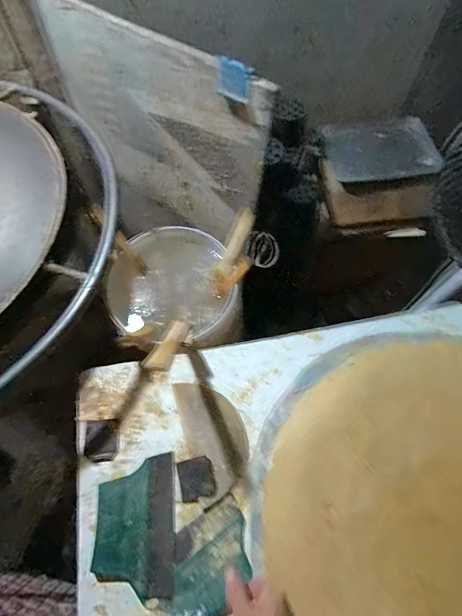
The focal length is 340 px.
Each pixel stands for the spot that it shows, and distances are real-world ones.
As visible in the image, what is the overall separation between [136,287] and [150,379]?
231 millimetres

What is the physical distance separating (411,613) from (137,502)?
1.411ft

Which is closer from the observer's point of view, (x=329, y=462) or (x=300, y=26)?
(x=329, y=462)

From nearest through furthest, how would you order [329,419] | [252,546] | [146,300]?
[252,546] → [329,419] → [146,300]

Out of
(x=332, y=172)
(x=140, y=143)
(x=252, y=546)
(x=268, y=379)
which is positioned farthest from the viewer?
(x=332, y=172)

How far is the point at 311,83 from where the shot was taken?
106.3cm

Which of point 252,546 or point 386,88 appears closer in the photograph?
point 252,546

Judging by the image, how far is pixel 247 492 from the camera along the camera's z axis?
56.6 cm

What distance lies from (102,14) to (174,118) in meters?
0.23

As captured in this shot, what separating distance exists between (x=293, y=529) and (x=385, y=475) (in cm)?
16.7

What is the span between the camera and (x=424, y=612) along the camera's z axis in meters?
0.48

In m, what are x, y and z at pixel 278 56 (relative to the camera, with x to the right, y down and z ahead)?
(0.136, -0.726, 0.990)

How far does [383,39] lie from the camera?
100.0 centimetres

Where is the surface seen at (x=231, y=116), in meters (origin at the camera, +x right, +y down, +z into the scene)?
(0.001, -0.375, 0.674)

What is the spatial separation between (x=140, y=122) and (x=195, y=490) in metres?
0.82

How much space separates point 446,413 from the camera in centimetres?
58.6

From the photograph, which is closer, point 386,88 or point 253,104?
point 253,104

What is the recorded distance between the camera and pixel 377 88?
1079 millimetres

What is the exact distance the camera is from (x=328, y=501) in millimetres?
530

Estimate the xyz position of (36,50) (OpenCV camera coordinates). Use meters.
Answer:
(-0.491, -0.649, 0.867)

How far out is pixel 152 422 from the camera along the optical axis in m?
0.63

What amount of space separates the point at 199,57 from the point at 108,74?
0.961ft

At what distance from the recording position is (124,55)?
0.73 metres
